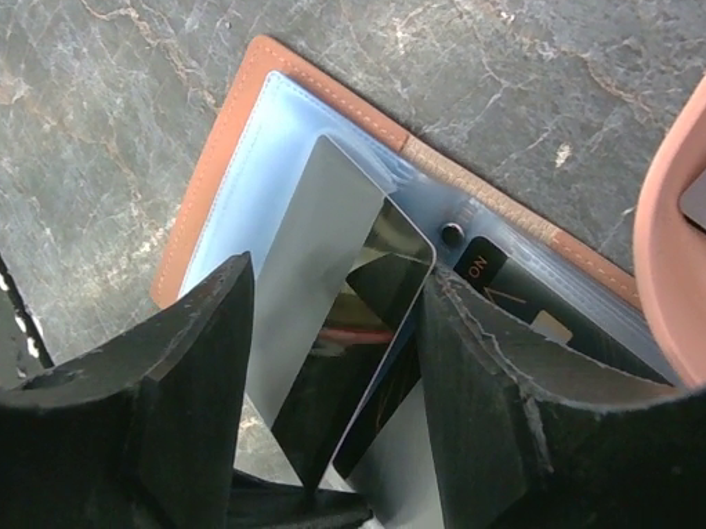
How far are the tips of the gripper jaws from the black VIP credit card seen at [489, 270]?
It measures 4.1 cm.
